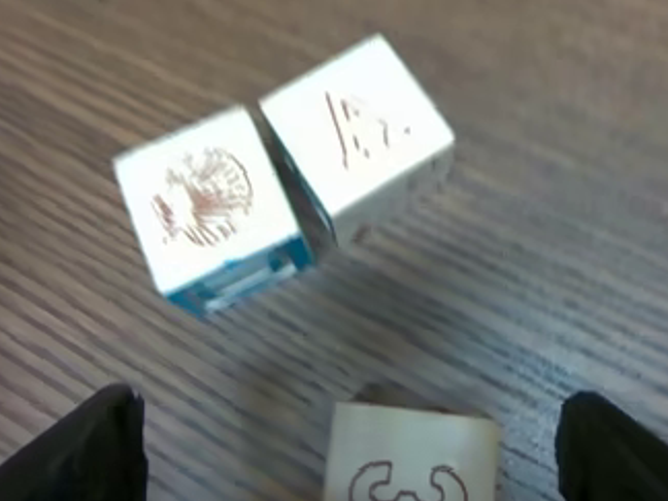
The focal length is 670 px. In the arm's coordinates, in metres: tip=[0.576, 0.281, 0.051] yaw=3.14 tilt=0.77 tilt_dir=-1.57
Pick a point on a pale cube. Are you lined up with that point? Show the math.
Pale cube: pixel (411, 458)
Going straight down, the gripper lands at: (367, 423)
Error right in the picture ≈ 0.008 m
Error up in the picture ≈ -0.006 m
Picture right, in the arm's axes = (cos(yaw), sin(yaw)) = (cos(3.14), sin(3.14)) = (-1.000, 0.002)
Picture up, in the arm's axes = (-sin(yaw), cos(yaw)) = (-0.002, -1.000)
Move = error right · picture right + error up · picture up = 0.008 · (-1.000, 0.002) + (-0.006) · (-0.002, -1.000) = (-0.008, 0.006) m
Target = tip + move = (0.576, 0.281) + (-0.008, 0.006) = (0.568, 0.287) m
Distance to move = √((-0.008)² + 0.006²) = 0.010 m
Lined up (within 0.02 m)? 0.010 < 0.02, so yes
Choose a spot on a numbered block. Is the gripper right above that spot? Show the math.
Numbered block: pixel (361, 130)
Going straight down, the gripper lands at: (367, 423)
Error right in the picture ≈ -0.001 m
Error up in the picture ≈ 0.057 m
Picture right, in the arm's axes = (cos(yaw), sin(yaw)) = (cos(3.14), sin(3.14)) = (-1.000, 0.002)
Picture up, in the arm's axes = (-sin(yaw), cos(yaw)) = (-0.002, -1.000)
Move = error right · picture right + error up · picture up = -0.001 · (-1.000, 0.002) + 0.057 · (-0.002, -1.000) = (0.001, -0.057) m
Target = tip + move = (0.576, 0.281) + (0.001, -0.057) = (0.577, 0.224) m
Distance to move = √(0.001² + (-0.057)²) = 0.057 m
Lined up (within 0.02 m)? 0.057 ≥ 0.02, so no
